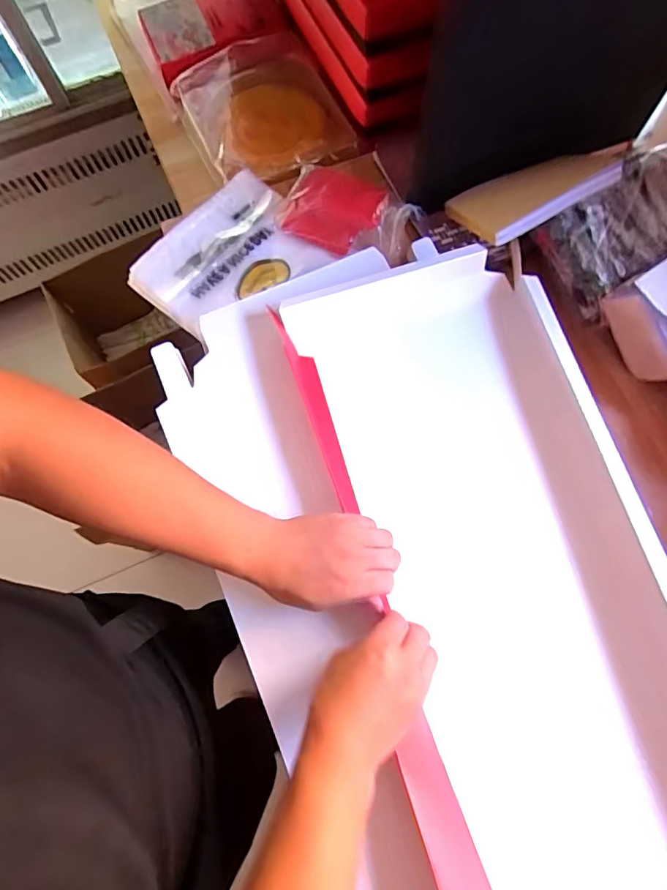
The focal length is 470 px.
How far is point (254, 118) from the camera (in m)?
0.620
